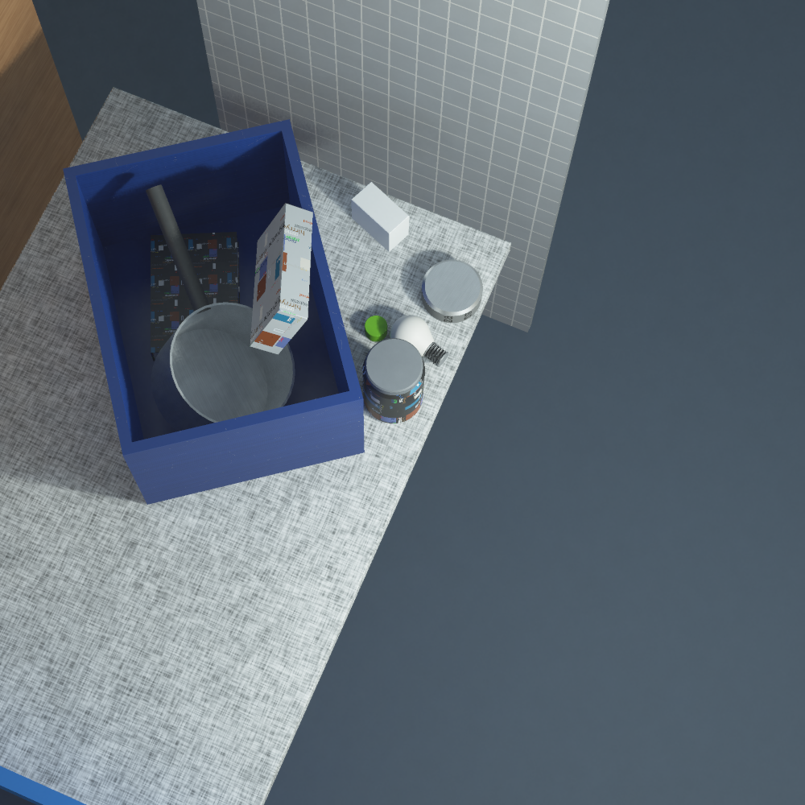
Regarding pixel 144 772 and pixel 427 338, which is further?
pixel 427 338

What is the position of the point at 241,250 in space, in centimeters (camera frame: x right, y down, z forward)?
(-22.9, -21.5, 226.9)

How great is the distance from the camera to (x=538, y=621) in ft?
10.052

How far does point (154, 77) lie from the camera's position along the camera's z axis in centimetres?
344.4

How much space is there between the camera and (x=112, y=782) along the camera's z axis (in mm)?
2026

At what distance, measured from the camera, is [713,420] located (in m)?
3.204

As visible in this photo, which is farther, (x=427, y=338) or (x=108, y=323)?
(x=427, y=338)

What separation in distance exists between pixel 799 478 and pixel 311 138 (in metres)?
1.174

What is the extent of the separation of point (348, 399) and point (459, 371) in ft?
4.192

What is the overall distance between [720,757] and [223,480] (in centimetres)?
131.3

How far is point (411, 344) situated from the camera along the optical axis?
6.879ft

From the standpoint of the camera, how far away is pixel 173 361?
7.002 ft

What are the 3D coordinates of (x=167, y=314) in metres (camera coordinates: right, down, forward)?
(-0.322, -0.121, 2.199)

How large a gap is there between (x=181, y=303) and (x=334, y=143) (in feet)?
2.442

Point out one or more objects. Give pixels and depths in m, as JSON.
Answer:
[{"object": "can", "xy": [452, 291], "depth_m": 2.218}, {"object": "box", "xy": [282, 279], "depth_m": 1.971}]

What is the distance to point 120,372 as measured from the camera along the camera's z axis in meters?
2.030

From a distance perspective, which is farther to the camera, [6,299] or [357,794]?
[357,794]

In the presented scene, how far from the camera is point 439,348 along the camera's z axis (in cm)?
218.7
